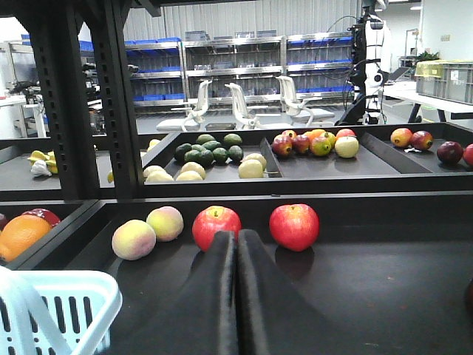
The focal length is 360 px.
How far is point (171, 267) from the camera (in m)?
0.698
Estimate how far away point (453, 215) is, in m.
0.801
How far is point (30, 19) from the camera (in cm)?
77.9
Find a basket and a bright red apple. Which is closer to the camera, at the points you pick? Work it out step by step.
Basket: at (55, 312), depth ≈ 40.9 cm
Bright red apple: at (301, 142), depth ≈ 140.5 cm
Comparison: 40.9 < 140.5
Closer to the camera: basket
